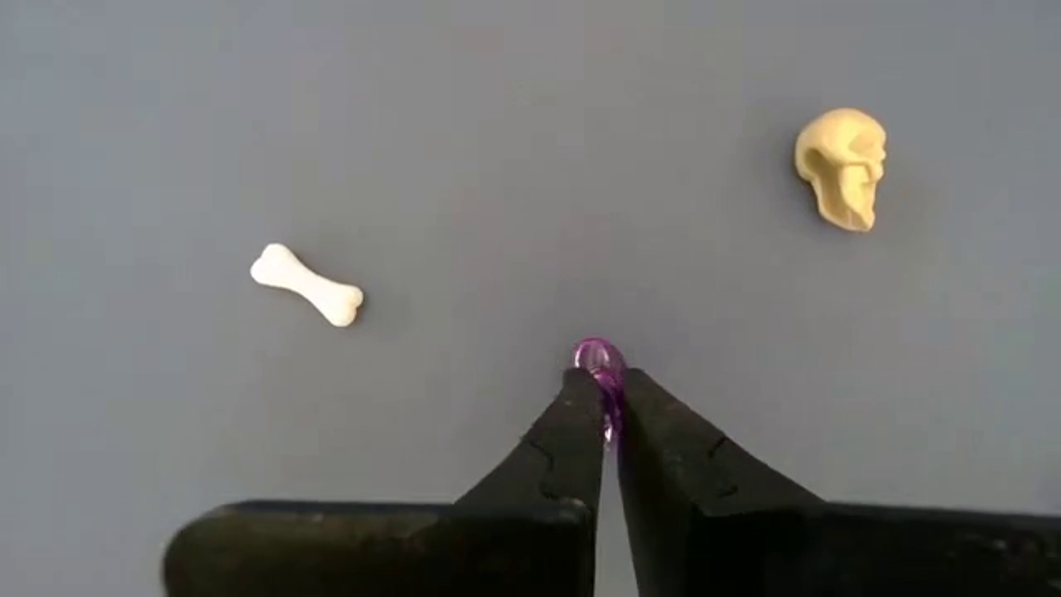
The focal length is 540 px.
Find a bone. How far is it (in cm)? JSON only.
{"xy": [307, 286], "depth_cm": 12.3}
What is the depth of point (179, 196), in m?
0.129
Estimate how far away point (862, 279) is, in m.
0.121
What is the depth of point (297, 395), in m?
0.126
